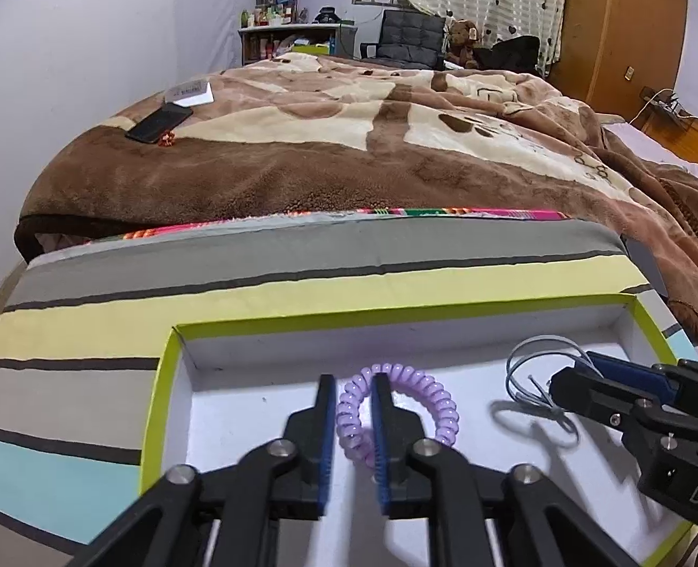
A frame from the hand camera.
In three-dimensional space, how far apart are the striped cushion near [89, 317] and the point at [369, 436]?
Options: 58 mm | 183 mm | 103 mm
183 mm

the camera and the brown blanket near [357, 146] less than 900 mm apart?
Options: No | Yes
Yes

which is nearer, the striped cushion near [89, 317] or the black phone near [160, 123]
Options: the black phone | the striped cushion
the striped cushion

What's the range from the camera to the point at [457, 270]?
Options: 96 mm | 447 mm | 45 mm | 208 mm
208 mm

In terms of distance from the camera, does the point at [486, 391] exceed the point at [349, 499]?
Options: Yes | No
Yes

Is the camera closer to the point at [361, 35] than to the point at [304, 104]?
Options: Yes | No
No

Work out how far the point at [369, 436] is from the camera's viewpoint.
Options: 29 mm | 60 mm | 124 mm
124 mm

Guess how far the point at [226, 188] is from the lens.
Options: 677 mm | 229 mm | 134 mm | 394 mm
394 mm

